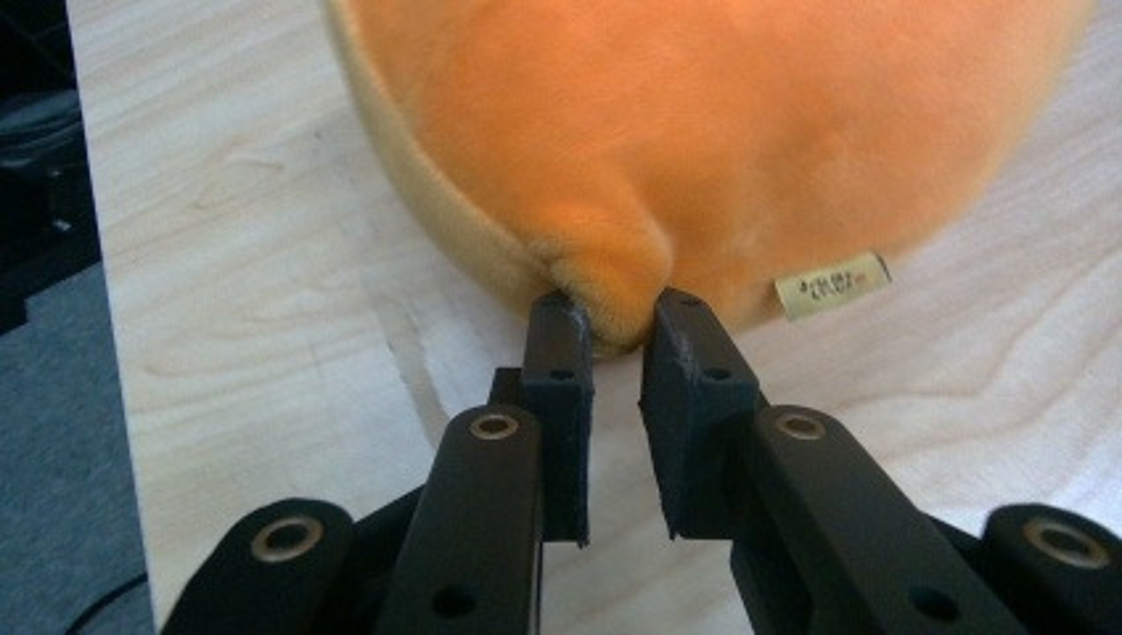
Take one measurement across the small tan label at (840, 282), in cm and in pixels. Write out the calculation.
Actual span: about 2.9 cm
Edges: (781, 301), (887, 269)
Span in pixels = sqrt((887 - 781)^2 + (301 - 269)^2) = 111 px
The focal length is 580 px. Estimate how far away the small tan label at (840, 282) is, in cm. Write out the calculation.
Distance from the camera = focal length * actual span / span in pixels = 580 * 2.9 / 111 = 15.2 cm
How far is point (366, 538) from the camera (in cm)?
6.4
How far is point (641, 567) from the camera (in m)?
0.130
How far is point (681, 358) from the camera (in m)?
0.085
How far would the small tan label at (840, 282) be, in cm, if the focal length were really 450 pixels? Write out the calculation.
Distance from the camera = focal length * actual span / span in pixels = 450 * 2.9 / 111 = 11.8 cm
